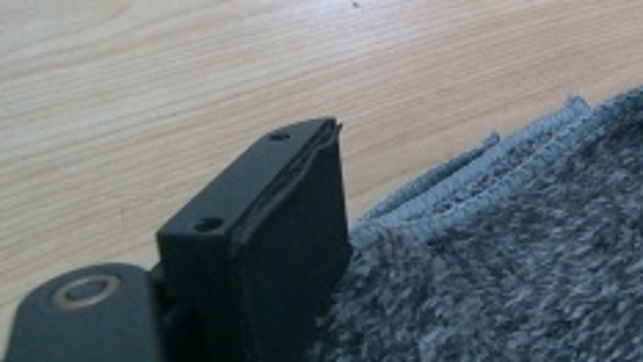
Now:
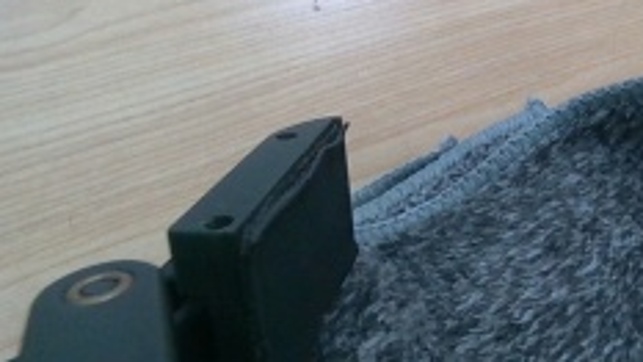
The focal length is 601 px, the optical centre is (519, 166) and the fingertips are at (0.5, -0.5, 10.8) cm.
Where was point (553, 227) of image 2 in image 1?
[601, 224]
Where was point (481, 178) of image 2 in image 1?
[527, 174]
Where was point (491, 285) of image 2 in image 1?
[540, 281]
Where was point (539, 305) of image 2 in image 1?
[589, 302]
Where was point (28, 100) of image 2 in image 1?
[81, 95]
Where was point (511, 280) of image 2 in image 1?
[560, 276]
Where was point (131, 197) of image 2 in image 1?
[179, 191]
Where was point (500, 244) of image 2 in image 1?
[547, 240]
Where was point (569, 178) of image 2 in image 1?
[616, 174]
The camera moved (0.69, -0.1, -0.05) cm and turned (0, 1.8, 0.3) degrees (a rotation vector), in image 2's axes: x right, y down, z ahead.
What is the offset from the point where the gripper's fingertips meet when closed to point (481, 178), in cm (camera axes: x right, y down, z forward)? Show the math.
Same point in image 1: (527, 174)
Lens distortion: small
Corrected for the turn = (527, 174) rotated by (0, -1.8, -0.3) degrees = (508, 174)
Shift in x = 508 - 481 = 27 px
Pixels from centre = 508 - 519 = -11 px
Depth = (focal length * move right - pixels from centre * move ahead) / shift = (601 * 0.69 - (-11) * (-0.05)) / 27 = (414.69 - 0.55) / 27 = 414.14 / 27 = 15.3 cm
Right of the camera = (x - centre x) * depth / focal length = (481 - 519) * 15.3 / 601 = -1.0 cm
Down from the camera = (y - centre y) * depth / focal length = (178 - 166) * 15.3 / 601 = 0.3 cm
Offset = (right, down, depth) - fingertips = (-1.0, 0.3, 15.3) - (0.5, -0.5, 10.8) = (-1.5, 0.8, 4.5) cm
Between the fingers? no
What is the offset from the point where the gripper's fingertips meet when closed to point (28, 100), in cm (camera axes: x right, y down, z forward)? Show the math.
Same point in image 1: (81, 95)
Lens distortion: small
Corrected for the turn = (81, 95) rotated by (0, -1.8, -0.3) degrees = (51, 96)
Shift in x = 51 - 28 = 23 px
Pixels from centre = 51 - 519 = -468 px
Depth = (focal length * move right - pixels from centre * move ahead) / shift = (601 * 0.69 - (-468) * (-0.05)) / 23 = (414.69 - 23.4) / 23 = 391.29 / 23 = 17.0 cm
Right of the camera = (x - centre x) * depth / focal length = (28 - 519) * 17.0 / 601 = -13.9 cm
Down from the camera = (y - centre y) * depth / focal length = (100 - 166) * 17.0 / 601 = -1.9 cm
Offset = (right, down, depth) - fingertips = (-13.9, -1.9, 17.0) - (0.5, -0.5, 10.8) = (-14.4, -1.4, 6.2) cm
Between the fingers? no
